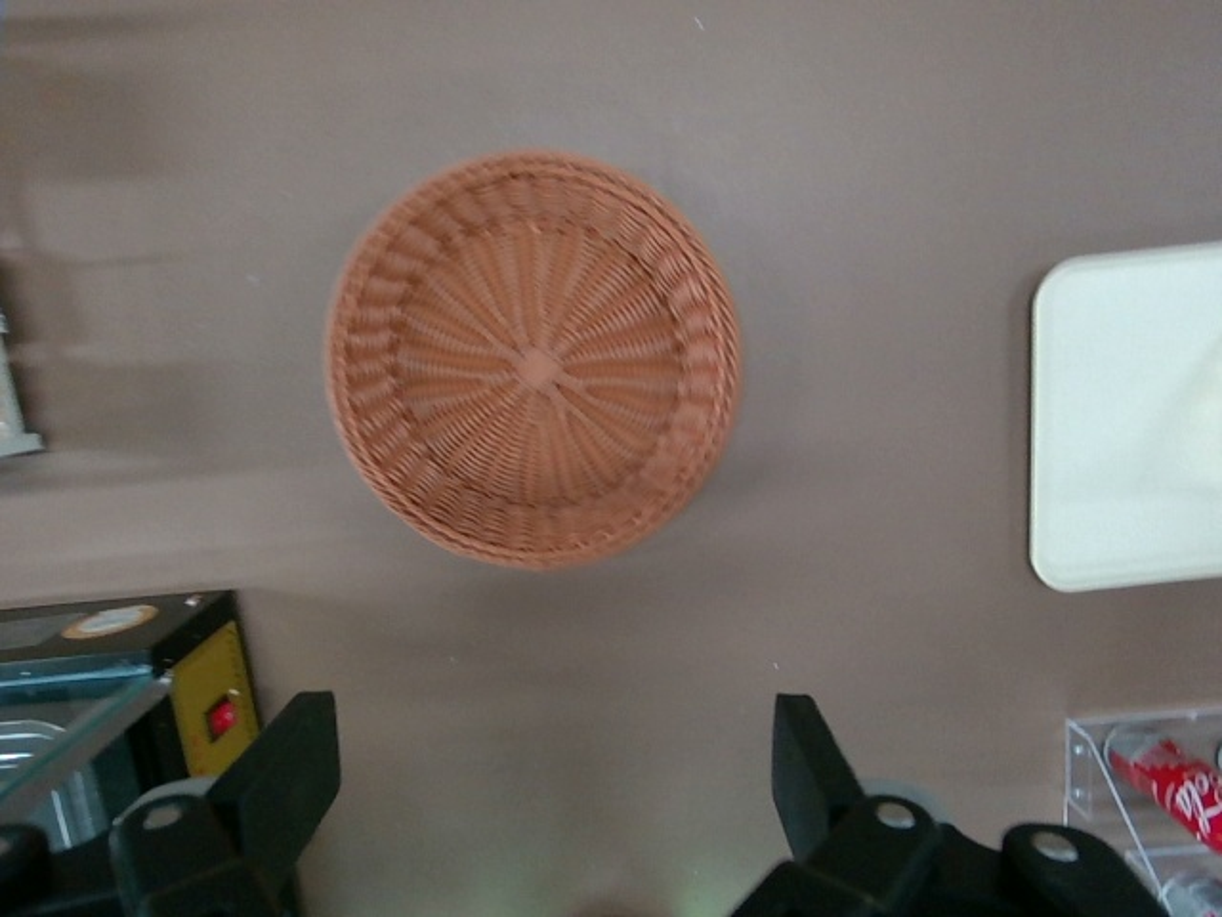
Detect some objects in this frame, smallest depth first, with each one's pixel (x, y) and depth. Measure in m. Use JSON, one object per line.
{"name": "clear acrylic box", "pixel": [14, 438], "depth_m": 0.570}
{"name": "red soda can", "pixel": [1188, 788], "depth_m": 0.571}
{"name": "round wicker basket", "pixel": [533, 358], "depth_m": 0.571}
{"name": "white plastic tray", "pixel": [1127, 417], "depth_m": 0.586}
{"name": "clear acrylic box", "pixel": [1098, 801], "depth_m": 0.657}

